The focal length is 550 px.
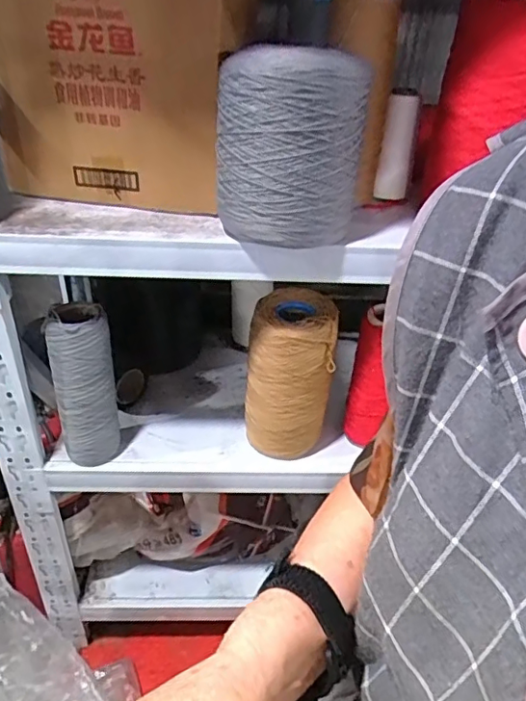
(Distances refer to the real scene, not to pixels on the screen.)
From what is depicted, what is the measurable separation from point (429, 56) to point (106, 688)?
1.540 meters

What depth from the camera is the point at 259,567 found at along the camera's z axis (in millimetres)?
1329

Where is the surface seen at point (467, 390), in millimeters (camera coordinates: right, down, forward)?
(95, 19, 254)

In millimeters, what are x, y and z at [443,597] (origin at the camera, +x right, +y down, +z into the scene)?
(83, 114, 251)

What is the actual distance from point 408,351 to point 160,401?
936mm

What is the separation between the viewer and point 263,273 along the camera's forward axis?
79.8cm

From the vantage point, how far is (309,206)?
2.257ft

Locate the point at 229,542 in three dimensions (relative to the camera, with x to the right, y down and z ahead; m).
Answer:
(-0.079, 0.456, 1.295)

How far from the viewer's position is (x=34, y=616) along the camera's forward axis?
123.0 centimetres

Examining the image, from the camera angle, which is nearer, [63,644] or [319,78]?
[319,78]

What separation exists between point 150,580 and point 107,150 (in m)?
0.982

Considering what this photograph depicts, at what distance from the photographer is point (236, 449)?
105.5 cm

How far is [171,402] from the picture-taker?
1.165m

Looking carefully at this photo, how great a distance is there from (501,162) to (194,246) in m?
0.537

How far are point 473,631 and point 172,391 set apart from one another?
991mm

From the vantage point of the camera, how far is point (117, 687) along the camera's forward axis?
1212mm

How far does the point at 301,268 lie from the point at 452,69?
1.119 feet

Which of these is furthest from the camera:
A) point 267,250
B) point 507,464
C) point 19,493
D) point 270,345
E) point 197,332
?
point 197,332

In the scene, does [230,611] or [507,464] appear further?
[230,611]

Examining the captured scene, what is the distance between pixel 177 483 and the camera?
102.2 centimetres

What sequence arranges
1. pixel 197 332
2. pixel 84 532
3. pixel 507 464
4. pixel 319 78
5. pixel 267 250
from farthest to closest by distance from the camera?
pixel 197 332 → pixel 84 532 → pixel 267 250 → pixel 319 78 → pixel 507 464

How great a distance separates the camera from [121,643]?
1337mm

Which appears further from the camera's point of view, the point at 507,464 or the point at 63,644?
the point at 63,644
